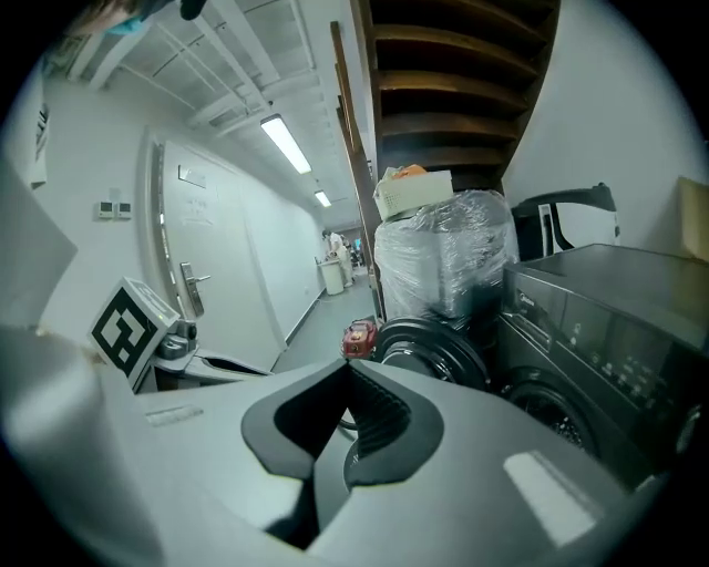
Can you tell me whether the surface at 254,330 or the door located at 434,347 is closer to the camera? door located at 434,347
What's the depth to the surface at 377,250? [cm] Leave out the unit. 92
Camera distance of the surface at 295,343? [cm] Leave out the unit. 196
Please verify whether the lens is less than 200 centimetres from the surface at 312,164. No.
What distance separates the surface at 300,209 from the camera? [cm] Leave out the unit. 346
please estimate depth for the surface at 279,181
[cm] Leave out the unit. 257
depth of the surface at 298,229
[cm] Leave out the unit. 316
How far apart, point to point, are the door located at 434,347 and the surface at 279,181? [cm] Leave out the unit. 326
